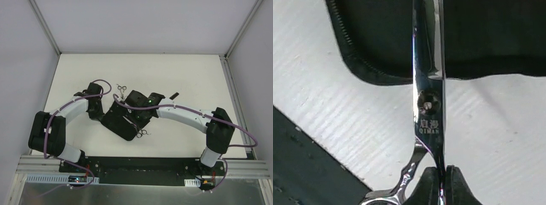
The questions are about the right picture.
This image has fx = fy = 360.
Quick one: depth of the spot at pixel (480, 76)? about 22 cm
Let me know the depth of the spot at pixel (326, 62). about 25 cm
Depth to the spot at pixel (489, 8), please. about 20 cm
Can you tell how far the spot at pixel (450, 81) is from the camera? about 23 cm
